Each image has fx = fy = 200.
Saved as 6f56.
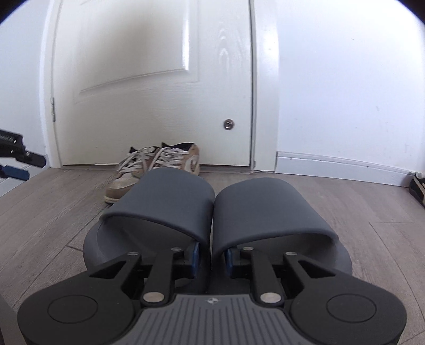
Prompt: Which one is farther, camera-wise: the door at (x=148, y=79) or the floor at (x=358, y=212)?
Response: That's the door.

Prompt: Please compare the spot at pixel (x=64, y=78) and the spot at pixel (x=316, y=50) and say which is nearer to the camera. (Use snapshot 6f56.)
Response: It's the spot at pixel (x=316, y=50).

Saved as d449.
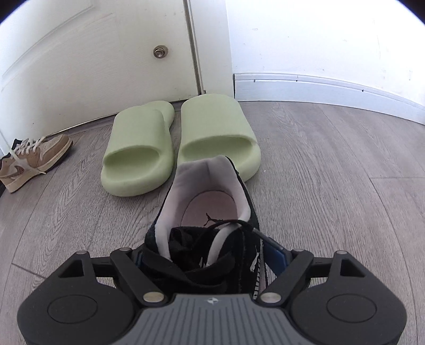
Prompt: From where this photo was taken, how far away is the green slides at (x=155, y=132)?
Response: Depth: 25.6 cm.

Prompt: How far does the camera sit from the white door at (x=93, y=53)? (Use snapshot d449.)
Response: The depth is 29.9 cm.

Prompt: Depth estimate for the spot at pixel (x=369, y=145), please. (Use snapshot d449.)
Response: Its depth is about 28.0 cm.

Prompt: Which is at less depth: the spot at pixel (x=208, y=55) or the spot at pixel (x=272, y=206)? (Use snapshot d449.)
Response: The spot at pixel (x=272, y=206) is closest.

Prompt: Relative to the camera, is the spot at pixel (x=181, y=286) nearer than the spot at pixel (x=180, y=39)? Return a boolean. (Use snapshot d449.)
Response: true

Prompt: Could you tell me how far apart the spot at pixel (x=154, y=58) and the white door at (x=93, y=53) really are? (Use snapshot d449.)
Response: Roughly 15.2 cm.

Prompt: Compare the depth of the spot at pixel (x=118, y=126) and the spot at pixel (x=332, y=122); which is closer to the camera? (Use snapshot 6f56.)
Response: That would be the spot at pixel (x=332, y=122).

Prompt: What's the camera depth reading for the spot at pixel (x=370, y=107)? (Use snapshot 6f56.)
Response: The spot at pixel (x=370, y=107) sits about 42.3 cm away.

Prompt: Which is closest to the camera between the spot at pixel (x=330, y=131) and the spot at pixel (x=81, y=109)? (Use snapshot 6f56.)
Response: The spot at pixel (x=330, y=131), it seems.

